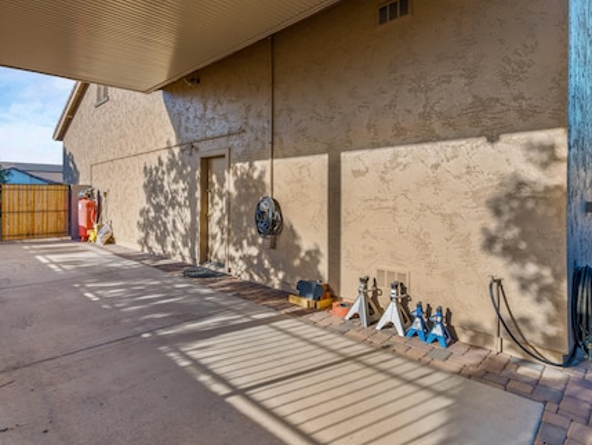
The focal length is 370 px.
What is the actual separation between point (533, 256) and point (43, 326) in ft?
15.0

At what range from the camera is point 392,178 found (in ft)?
13.4

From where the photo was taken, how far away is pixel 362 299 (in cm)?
410

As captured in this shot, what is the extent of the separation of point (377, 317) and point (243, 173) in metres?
3.04

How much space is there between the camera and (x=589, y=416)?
2547mm

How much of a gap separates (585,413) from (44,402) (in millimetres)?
3364

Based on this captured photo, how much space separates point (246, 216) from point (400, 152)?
2.78m

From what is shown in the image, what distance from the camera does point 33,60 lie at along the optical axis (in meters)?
5.33

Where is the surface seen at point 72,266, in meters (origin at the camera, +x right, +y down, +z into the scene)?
(-4.34, 0.84, 6.78)

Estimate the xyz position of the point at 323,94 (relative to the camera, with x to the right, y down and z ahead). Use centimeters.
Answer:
(33, -163, 473)

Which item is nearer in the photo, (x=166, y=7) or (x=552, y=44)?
(x=552, y=44)

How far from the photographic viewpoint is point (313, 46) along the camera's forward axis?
15.8 feet

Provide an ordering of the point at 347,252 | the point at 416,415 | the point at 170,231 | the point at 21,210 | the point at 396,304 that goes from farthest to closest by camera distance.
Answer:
the point at 21,210, the point at 170,231, the point at 347,252, the point at 396,304, the point at 416,415

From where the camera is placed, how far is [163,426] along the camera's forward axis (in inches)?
84.6

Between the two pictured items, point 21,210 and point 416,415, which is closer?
point 416,415

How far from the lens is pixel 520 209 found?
3345mm

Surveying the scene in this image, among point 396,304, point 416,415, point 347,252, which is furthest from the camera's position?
point 347,252

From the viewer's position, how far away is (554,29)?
312 centimetres

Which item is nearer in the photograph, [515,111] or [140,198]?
[515,111]

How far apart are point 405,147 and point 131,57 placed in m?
4.48

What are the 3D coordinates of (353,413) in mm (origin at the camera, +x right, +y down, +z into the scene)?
(333, 1160, 2418)

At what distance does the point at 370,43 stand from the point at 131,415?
416 centimetres

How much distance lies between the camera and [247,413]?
234 centimetres
